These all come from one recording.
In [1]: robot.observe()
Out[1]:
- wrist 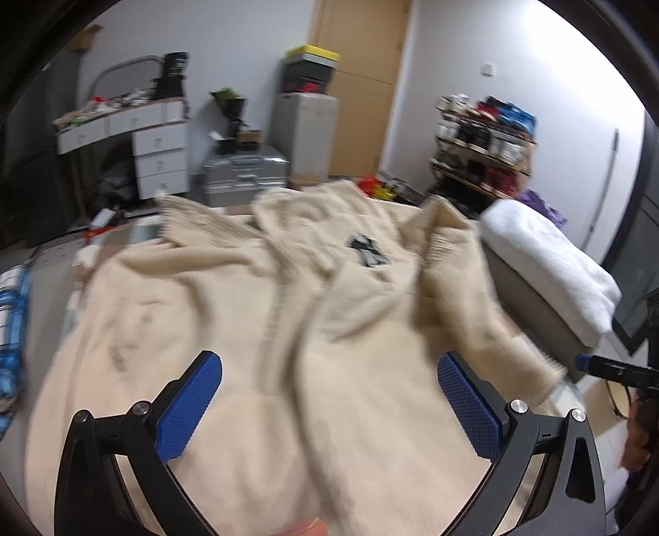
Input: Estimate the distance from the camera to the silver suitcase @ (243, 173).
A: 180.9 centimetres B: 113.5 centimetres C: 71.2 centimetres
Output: B: 113.5 centimetres
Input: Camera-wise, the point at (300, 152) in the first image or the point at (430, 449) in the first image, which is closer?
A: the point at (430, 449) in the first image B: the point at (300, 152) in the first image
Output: A: the point at (430, 449) in the first image
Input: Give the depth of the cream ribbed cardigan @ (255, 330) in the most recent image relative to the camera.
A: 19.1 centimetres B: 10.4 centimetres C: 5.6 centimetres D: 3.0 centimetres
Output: A: 19.1 centimetres
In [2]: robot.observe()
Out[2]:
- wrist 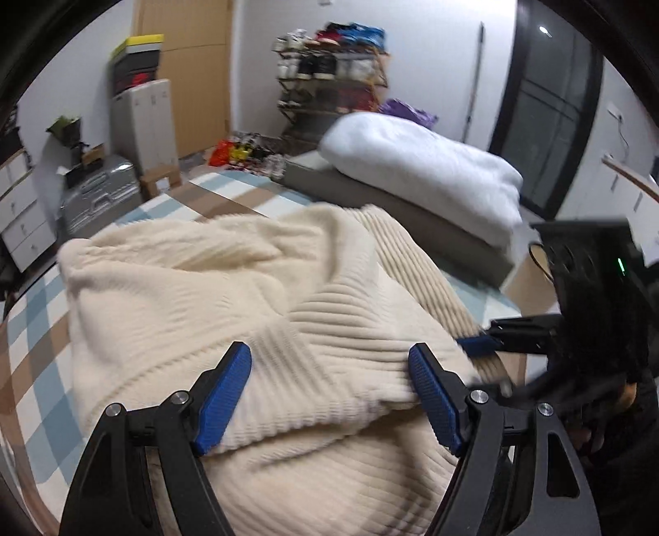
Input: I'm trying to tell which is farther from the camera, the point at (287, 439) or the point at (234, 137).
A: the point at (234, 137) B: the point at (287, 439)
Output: A: the point at (234, 137)
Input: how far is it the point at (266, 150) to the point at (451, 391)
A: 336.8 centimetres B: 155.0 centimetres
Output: B: 155.0 centimetres
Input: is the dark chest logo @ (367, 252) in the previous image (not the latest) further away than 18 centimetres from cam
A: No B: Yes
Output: B: Yes
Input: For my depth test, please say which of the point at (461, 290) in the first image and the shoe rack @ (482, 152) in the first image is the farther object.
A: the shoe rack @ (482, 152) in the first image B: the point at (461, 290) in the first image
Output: A: the shoe rack @ (482, 152) in the first image
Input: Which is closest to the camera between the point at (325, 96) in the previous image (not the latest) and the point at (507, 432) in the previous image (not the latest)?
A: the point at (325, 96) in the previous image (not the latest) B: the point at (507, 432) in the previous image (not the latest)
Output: B: the point at (507, 432) in the previous image (not the latest)
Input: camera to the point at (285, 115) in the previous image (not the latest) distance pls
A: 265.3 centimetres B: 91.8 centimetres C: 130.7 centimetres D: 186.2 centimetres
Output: C: 130.7 centimetres
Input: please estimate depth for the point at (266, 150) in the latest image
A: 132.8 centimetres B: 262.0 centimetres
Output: A: 132.8 centimetres
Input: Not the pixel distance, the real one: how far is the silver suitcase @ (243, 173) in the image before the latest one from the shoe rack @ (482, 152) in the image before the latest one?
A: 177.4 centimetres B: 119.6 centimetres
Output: B: 119.6 centimetres
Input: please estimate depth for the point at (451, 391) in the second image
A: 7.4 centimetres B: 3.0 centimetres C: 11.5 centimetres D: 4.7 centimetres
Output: A: 7.4 centimetres
